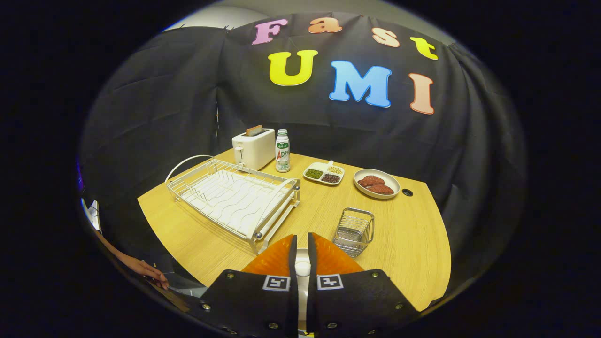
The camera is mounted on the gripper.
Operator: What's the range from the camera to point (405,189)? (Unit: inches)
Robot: approx. 22.6 inches
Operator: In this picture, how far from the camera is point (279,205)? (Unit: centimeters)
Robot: approx. 34.7 centimeters
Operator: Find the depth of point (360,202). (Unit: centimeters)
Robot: approx. 49.2 centimeters
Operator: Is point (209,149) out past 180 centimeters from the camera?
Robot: no
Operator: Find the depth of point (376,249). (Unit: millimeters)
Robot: approx. 312 millimeters
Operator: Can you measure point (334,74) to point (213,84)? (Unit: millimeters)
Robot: approx. 788 millimeters
